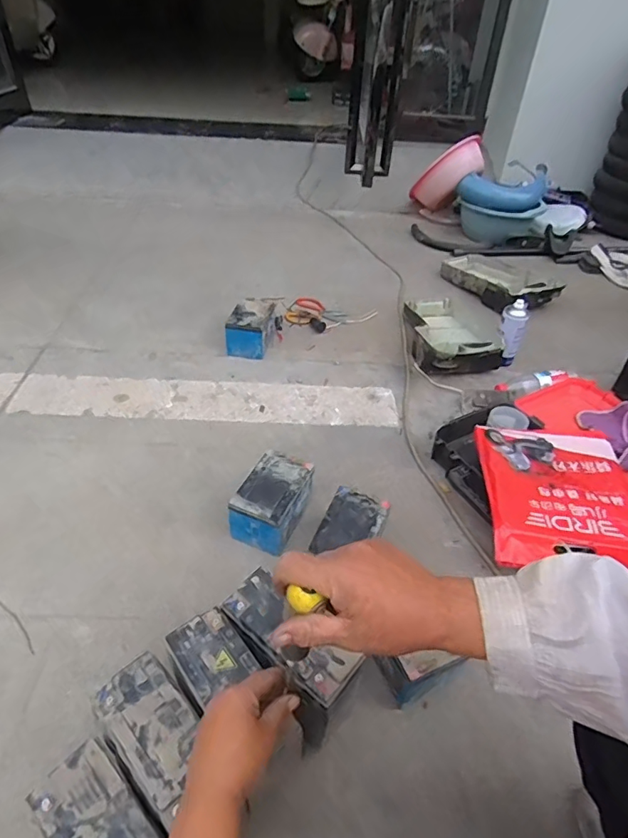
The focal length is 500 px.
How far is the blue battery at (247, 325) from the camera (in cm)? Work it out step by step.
Edge pixels: (250, 298), (250, 359)
Real span ≈ 16.7 cm
Span in pixels = 359 - 298 = 61 px
Depth = focal length · real span / span in pixels = 500 · 16.7 / 61 = 136.9 cm
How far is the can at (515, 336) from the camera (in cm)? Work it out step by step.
Edge pixels: (521, 298), (501, 366)
Real span ≈ 18.5 cm
Span in pixels = √((521 - 501)² + (366 - 298)²) = 71 px
Depth = focal length · real span / span in pixels = 500 · 18.5 / 71 = 130.3 cm
